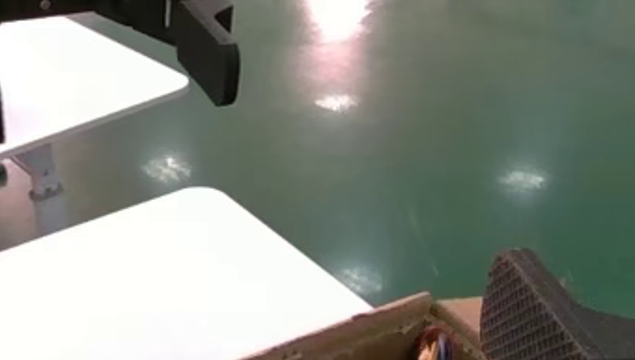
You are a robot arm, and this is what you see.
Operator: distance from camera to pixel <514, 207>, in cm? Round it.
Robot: Somewhere near 237 cm.
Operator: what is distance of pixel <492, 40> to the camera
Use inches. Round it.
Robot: Around 135 in.
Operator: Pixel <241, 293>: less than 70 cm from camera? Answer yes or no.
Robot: no
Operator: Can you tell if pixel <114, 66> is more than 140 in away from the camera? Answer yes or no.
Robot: no
